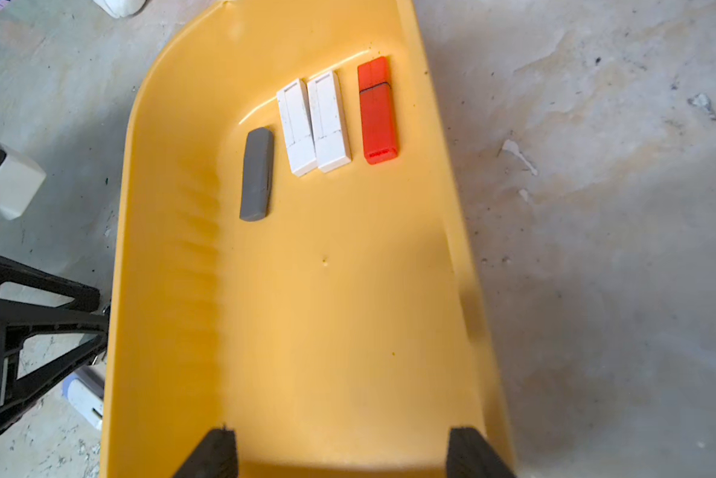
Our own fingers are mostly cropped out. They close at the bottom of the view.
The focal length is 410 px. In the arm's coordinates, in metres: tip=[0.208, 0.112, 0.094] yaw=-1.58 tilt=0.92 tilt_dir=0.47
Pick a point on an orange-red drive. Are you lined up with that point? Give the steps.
Orange-red drive: pixel (378, 110)
Going straight down, the gripper lands at: (436, 416)
Gap right in the picture ≈ -0.017 m
Gap up in the picture ≈ 0.134 m
Picture right, in the arm's axes = (cos(yaw), sin(yaw)) = (cos(-1.58), sin(-1.58)) = (-0.009, -1.000)
Picture up, in the arm's axes = (-sin(yaw), cos(yaw)) = (1.000, -0.009)
Move = gap right × picture right + gap up × picture up = -0.017 × (-0.009, -1.000) + 0.134 × (1.000, -0.009) = (0.134, 0.016) m
Goal = tip + move = (0.208, 0.112) + (0.134, 0.016) = (0.342, 0.128) m
Distance to move = √(0.134² + 0.016²) = 0.135 m
Lined up (within 0.02 m)? 0.135 ≥ 0.02, so no
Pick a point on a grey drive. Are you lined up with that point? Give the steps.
Grey drive: pixel (256, 172)
Going straight down, the gripper lands at: (436, 416)
Gap right in the picture ≈ -0.097 m
Gap up in the picture ≈ 0.120 m
Picture right, in the arm's axes = (cos(yaw), sin(yaw)) = (cos(-1.58), sin(-1.58)) = (-0.009, -1.000)
Picture up, in the arm's axes = (-sin(yaw), cos(yaw)) = (1.000, -0.009)
Move = gap right × picture right + gap up × picture up = -0.097 × (-0.009, -1.000) + 0.120 × (1.000, -0.009) = (0.121, 0.096) m
Goal = tip + move = (0.208, 0.112) + (0.121, 0.096) = (0.329, 0.208) m
Distance to move = √(0.121² + 0.096²) = 0.154 m
Lined up (within 0.02 m)? 0.154 ≥ 0.02, so no
